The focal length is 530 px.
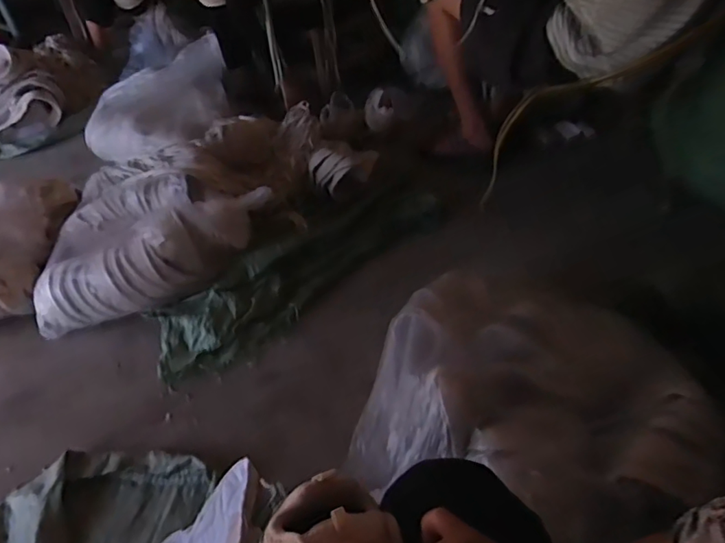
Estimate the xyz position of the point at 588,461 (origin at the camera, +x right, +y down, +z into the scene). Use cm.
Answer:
(29.9, 25.2, 71.7)

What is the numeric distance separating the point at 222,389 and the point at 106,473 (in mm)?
253

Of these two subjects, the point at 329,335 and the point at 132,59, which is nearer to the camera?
the point at 329,335

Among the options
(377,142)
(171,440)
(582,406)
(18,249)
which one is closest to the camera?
(582,406)

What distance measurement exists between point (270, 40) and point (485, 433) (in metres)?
1.341

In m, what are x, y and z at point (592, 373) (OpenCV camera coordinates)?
(0.376, 0.166, 0.883)

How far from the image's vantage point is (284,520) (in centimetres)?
44.3

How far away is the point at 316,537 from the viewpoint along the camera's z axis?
1.338 ft

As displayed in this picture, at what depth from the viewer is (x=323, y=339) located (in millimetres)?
1193

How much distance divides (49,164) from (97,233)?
920mm

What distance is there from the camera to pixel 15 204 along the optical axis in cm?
135.0

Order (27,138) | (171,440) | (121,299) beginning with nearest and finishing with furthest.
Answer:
(171,440) → (121,299) → (27,138)

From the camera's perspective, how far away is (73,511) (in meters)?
0.893

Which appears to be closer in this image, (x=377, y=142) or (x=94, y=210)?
(x=94, y=210)

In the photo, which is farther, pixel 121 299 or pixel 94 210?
pixel 94 210

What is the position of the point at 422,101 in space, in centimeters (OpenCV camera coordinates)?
(18.8, -53.7, 168.8)

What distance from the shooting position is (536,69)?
1236mm

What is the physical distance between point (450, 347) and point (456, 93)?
0.934m

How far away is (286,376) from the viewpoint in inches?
43.75

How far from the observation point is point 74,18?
2247 mm

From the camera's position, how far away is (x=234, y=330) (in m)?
1.177

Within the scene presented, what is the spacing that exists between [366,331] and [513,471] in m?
0.505

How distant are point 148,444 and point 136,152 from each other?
39.27 inches
